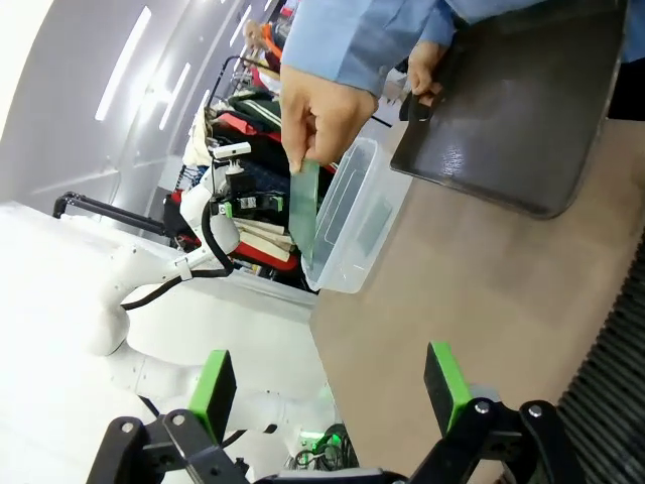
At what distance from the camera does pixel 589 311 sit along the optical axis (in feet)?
0.896

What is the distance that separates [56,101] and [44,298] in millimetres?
1355

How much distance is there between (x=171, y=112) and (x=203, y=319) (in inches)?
183.67

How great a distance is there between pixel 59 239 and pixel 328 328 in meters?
1.615

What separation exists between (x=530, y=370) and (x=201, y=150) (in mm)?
1828

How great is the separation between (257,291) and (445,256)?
1724 millimetres

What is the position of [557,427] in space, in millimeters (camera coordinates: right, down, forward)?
(76, 58, 90)

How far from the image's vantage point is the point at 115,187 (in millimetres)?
3886

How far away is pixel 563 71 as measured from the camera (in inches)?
12.36

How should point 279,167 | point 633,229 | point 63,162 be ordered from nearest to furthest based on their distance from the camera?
point 633,229
point 279,167
point 63,162

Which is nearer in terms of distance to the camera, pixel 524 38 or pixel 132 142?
pixel 524 38

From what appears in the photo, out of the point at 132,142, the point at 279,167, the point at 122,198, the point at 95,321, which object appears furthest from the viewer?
the point at 122,198

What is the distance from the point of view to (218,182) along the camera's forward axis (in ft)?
2.408

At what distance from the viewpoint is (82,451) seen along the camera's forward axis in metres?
1.854

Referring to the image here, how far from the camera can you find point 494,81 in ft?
1.437

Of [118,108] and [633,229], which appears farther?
[118,108]

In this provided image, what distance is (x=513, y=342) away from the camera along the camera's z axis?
352 millimetres

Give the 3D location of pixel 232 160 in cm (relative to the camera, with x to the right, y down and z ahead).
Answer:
(-19.1, -18.6, 73.7)

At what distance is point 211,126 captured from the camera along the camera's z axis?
1.843 m

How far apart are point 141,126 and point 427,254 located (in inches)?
181.46

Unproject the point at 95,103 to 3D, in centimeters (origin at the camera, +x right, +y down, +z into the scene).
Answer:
(-195.8, -125.2, 252.0)

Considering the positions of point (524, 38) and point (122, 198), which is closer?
point (524, 38)

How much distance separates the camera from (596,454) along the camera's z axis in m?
0.194
